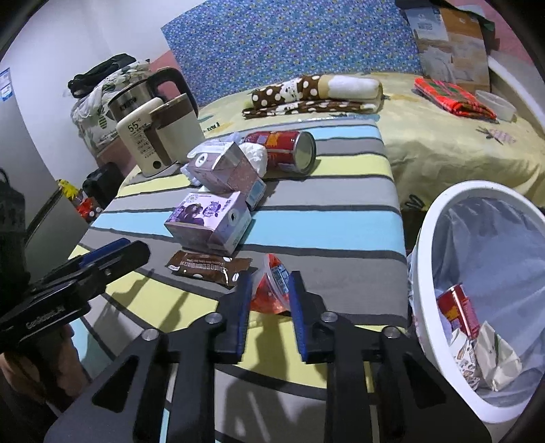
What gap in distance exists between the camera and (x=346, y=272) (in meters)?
0.142

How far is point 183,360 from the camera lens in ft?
0.177

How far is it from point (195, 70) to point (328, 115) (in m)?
1.220

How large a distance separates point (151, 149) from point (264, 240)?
36.7cm

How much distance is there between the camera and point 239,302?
90 millimetres

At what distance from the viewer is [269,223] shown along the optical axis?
202 millimetres

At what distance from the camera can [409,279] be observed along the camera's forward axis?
125 millimetres

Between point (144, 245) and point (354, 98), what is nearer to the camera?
point (144, 245)

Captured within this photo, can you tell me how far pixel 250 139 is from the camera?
0.248 meters

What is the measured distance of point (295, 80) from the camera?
597 mm

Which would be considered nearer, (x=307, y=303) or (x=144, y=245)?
(x=307, y=303)

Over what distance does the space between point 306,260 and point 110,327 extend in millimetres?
219

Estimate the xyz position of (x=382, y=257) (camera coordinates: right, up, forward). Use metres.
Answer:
(0.087, -0.024, 0.139)

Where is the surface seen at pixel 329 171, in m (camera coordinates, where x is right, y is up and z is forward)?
(0.074, 0.063, 0.231)

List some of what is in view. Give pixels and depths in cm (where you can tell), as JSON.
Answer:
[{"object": "purple milk carton", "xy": [208, 222], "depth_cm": 17.1}, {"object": "white trash bin", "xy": [426, 259], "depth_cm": 11.7}, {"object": "striped table", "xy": [341, 211], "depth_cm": 18.4}, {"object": "crumpled red-and-clear plastic wrapper", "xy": [273, 290]}, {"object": "brown coffee sachet", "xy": [208, 268], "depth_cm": 17.1}]

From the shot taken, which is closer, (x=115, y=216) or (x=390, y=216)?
(x=390, y=216)

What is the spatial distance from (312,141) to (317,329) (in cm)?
21.7

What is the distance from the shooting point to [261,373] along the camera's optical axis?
0.108 m
